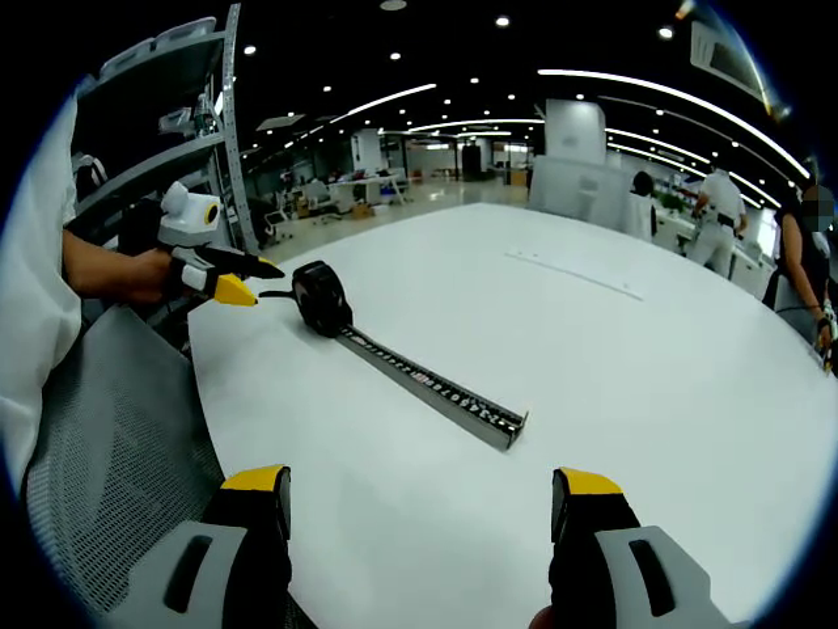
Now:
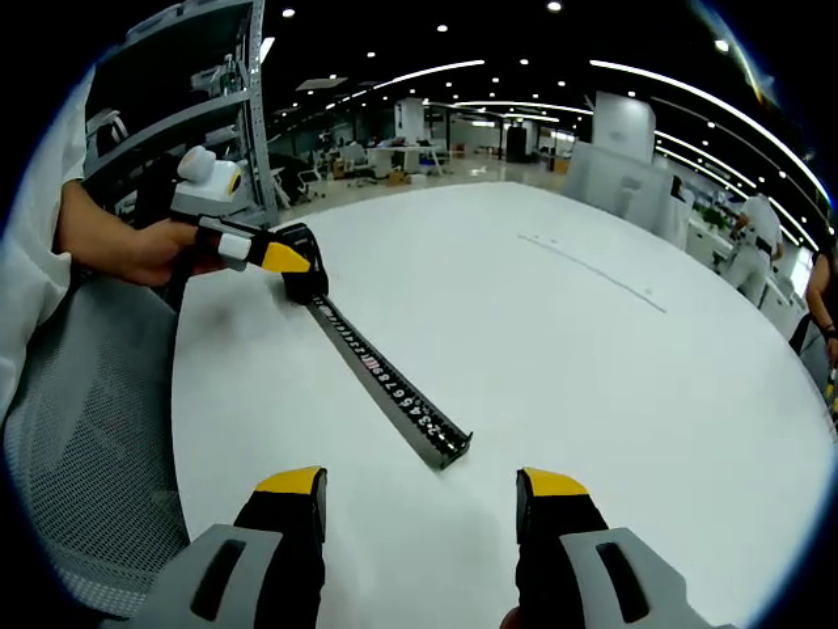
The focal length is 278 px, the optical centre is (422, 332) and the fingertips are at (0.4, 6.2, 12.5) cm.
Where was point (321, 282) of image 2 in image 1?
[346, 315]
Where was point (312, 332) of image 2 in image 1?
[348, 359]
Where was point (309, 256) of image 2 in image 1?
[334, 291]
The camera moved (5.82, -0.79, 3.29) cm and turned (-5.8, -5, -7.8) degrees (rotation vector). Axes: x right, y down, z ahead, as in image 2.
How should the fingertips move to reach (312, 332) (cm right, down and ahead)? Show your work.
Match in image 1: (348, 359)
Lens distortion: too large to triangulate
Estimated depth ≈ 26.0 cm
Right of the camera ≈ -10.9 cm
Down from the camera ≈ 0.0 cm
From the fingertips = (right, down, depth) - fingertips = (-10.9, 0.0, 26.0) - (0.4, 6.2, 12.5) = (-11.3, -6.2, 13.5) cm
Between the fingers? no
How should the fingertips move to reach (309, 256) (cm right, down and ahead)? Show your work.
Match in image 1: (334, 291)
Lens distortion: too large to triangulate
Estimated depth ≈ 29.4 cm
Right of the camera ≈ -13.1 cm
Down from the camera ≈ -8.8 cm
From the fingertips = (right, down, depth) - fingertips = (-13.1, -8.8, 29.4) - (0.4, 6.2, 12.5) = (-13.5, -15.0, 16.9) cm
Between the fingers? no
